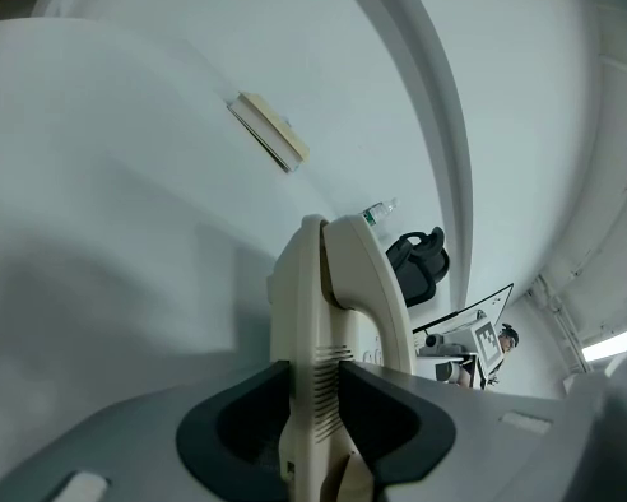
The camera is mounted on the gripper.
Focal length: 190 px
How much distance lies between the telephone at [329, 370] and pixel [488, 279], point to point? Tell me briefly.
Answer: Around 2721 mm.
How far does the camera sit from the telephone at [329, 370]? Tell me briefly.
Answer: 97 mm from the camera.
How much distance separates the camera from pixel [162, 342]? Tell me briefly.
Answer: Pixel [162, 342] sits about 90 mm away.
What's the z-distance of pixel [432, 227] from the camera? Tell me briefly.
Answer: 1351 mm, roughly.
Which is the more distant of pixel [287, 189] and pixel [488, 279]? Tell me briefly.
Answer: Pixel [488, 279] is deeper.
Estimate how far from the lens pixel [173, 122] is. Tell me briefly.
Answer: It's roughly 197 mm from the lens.
what depth is pixel [190, 251] at
Tell me briefly.
Answer: I'd say 144 mm.
How far away does pixel [418, 205] sit from the point where this was shot? Tell me briefly.
Answer: It's roughly 1196 mm from the lens.
